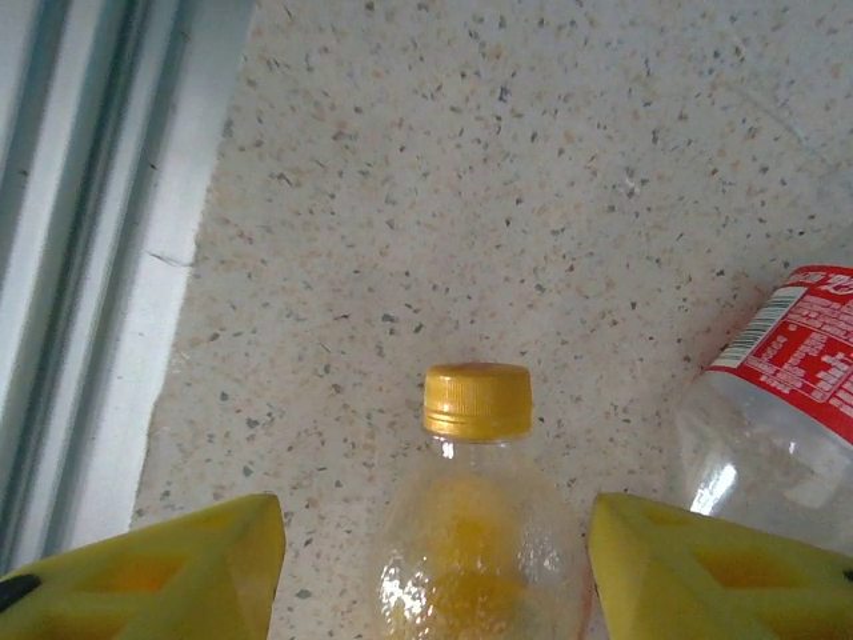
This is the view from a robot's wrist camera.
Q: At what distance from the camera does the red-labelled bottle seen at (787, 387) appear? Roughly is fine. Don't use digits.
A: Fifteen centimetres
Q: Estimate the left/right move needed to align the gripper with the red-labelled bottle seen at (787, 387). Roughly is fine. Don't use digits.
A: Right ten centimetres
